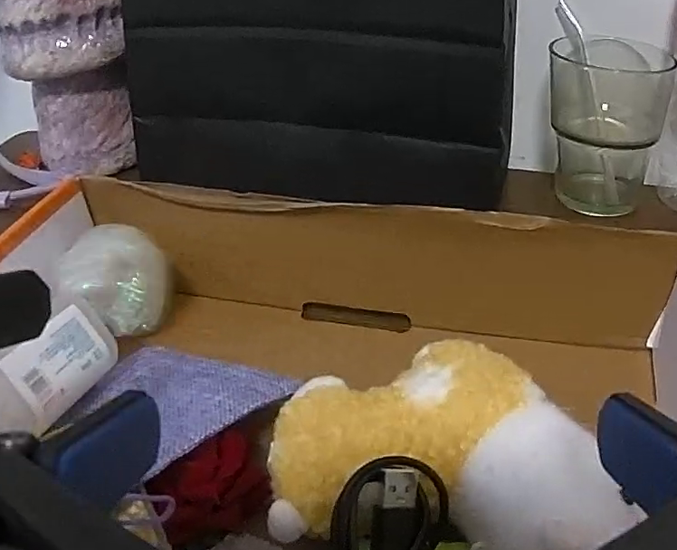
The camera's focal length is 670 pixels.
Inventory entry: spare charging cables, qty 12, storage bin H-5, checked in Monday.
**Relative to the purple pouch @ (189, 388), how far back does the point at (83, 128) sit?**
8.7 in

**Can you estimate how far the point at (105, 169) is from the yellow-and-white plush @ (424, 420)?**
15.2 in

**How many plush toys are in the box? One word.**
One

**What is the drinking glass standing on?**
It is standing on a dark brown tabletop.

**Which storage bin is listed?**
The listed storage bin is H-5.

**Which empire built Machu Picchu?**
The Inca Empire

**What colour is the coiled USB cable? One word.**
Black

